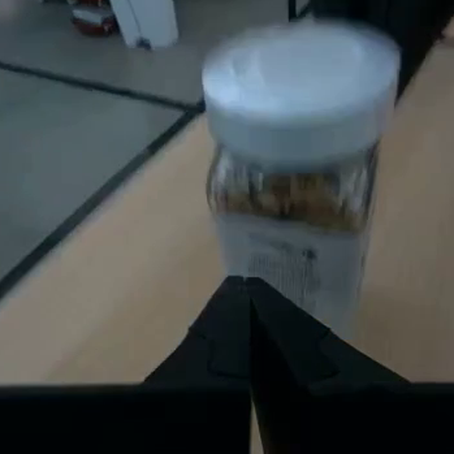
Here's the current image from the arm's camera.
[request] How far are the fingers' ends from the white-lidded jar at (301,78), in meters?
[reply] The fingertips are 0.055 meters from the white-lidded jar at (301,78).
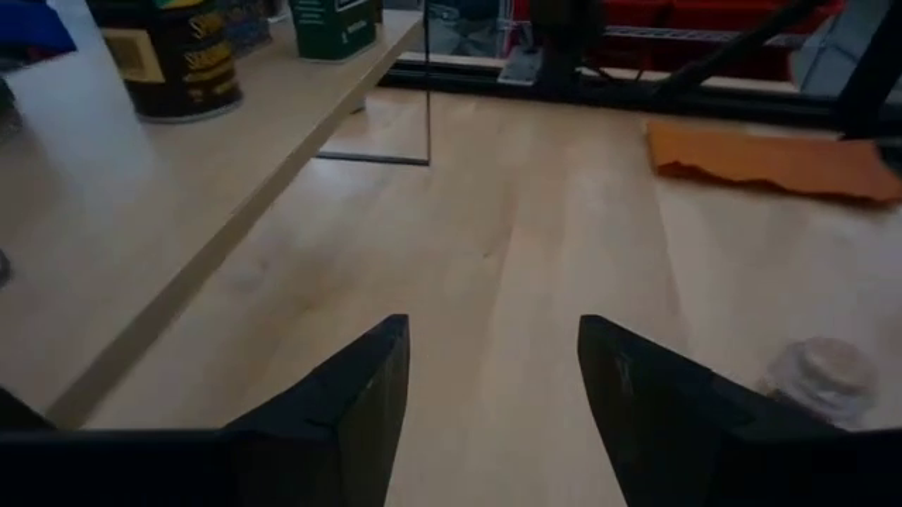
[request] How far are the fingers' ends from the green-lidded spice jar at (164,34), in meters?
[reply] The fingertips are 0.186 meters from the green-lidded spice jar at (164,34).
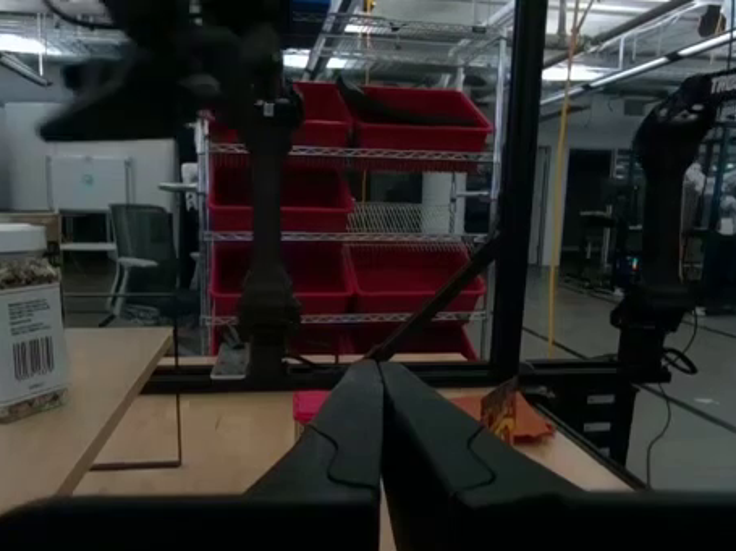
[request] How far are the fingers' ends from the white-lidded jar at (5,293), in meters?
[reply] The fingertips are 0.254 meters from the white-lidded jar at (5,293).
